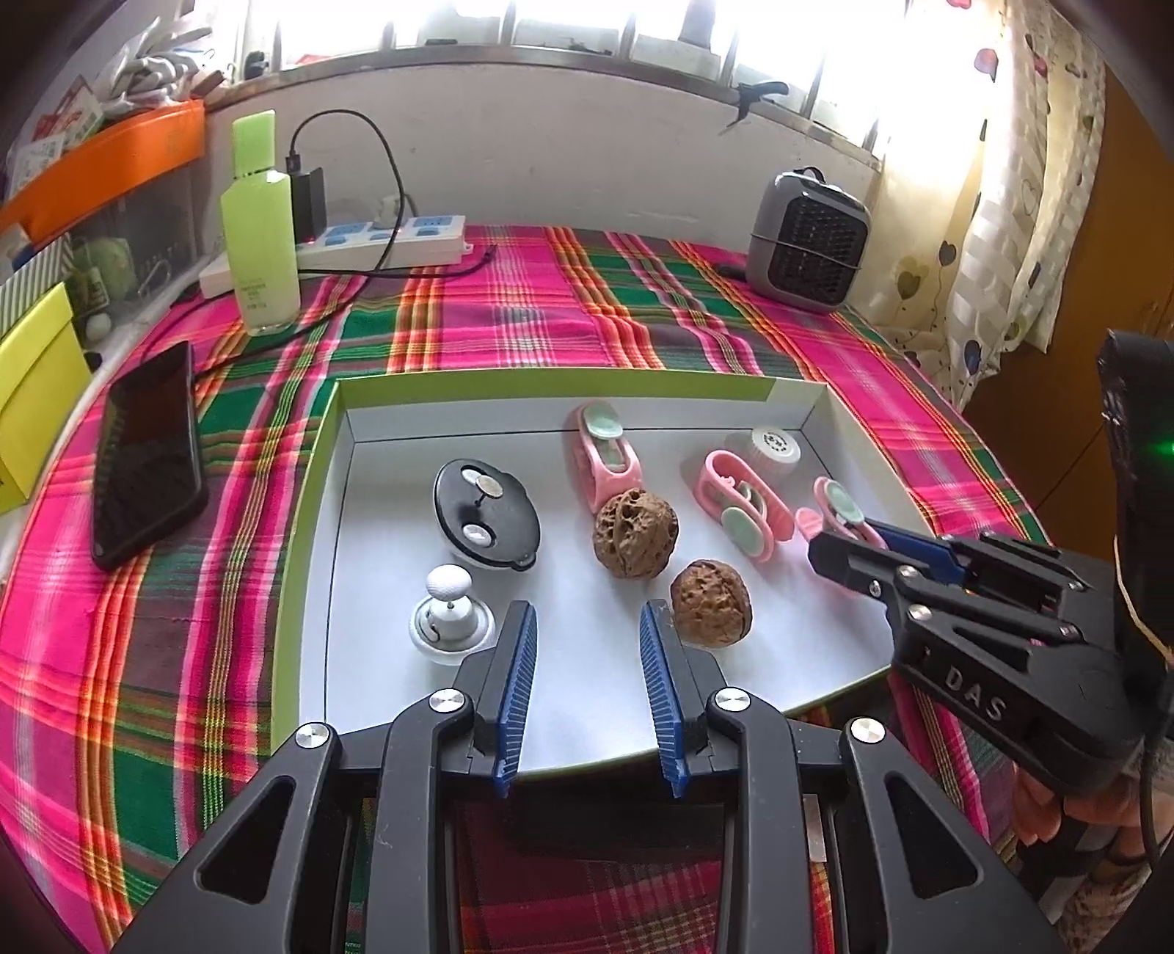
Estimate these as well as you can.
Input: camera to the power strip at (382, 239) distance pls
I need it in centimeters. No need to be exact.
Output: 30 centimeters
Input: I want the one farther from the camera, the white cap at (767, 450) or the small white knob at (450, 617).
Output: The white cap
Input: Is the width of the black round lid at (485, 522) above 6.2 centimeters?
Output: No
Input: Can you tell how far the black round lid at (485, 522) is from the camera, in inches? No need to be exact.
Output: 6 inches
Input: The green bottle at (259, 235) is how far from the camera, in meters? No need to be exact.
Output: 0.19 meters
